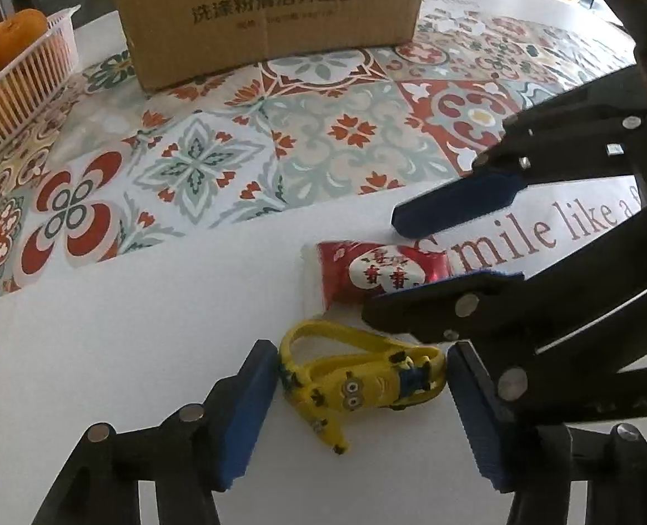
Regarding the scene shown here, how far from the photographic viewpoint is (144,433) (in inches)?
2.78

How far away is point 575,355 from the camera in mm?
51

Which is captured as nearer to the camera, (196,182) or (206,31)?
(196,182)

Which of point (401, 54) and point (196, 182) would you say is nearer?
point (196, 182)

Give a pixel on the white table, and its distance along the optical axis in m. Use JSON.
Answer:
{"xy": [116, 356], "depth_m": 0.126}

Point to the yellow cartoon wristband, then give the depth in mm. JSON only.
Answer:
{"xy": [366, 381], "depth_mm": 98}

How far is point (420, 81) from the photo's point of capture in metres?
0.22

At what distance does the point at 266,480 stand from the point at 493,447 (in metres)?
0.08

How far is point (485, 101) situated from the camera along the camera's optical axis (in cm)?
21.0

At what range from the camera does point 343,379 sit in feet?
0.32

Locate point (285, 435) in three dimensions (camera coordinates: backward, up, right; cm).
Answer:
(-11.2, -6.2, -1.5)

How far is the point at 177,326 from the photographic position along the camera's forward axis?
0.438 feet

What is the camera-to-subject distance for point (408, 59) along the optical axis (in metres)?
0.24

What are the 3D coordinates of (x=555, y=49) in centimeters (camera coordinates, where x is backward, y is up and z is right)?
(-29.1, 27.1, 28.1)

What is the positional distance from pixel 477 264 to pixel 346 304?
0.213 ft

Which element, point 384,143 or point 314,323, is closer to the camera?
point 314,323

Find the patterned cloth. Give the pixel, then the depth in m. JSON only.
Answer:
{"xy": [233, 151], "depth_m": 0.184}

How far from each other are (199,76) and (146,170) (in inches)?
3.95

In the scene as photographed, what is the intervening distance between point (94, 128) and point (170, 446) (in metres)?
0.25

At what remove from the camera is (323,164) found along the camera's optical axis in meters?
0.18
